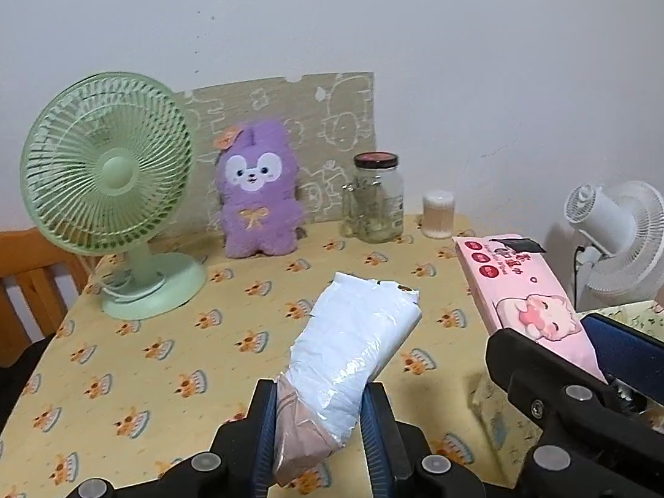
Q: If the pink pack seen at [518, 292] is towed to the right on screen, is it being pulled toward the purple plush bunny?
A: No.
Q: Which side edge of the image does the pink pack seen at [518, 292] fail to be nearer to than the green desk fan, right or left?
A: Left.
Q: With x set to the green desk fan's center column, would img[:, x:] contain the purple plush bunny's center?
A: Yes.
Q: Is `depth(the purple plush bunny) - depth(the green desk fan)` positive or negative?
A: Positive.
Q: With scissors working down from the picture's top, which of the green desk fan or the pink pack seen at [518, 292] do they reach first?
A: The green desk fan.
